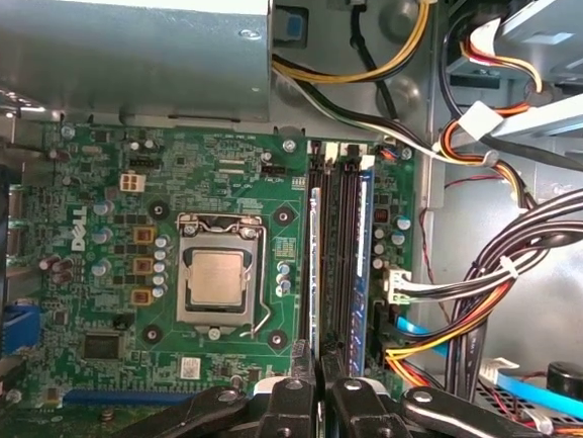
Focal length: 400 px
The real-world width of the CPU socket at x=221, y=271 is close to 5.0 centimeters.
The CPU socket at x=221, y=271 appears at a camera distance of 23.8 centimeters.
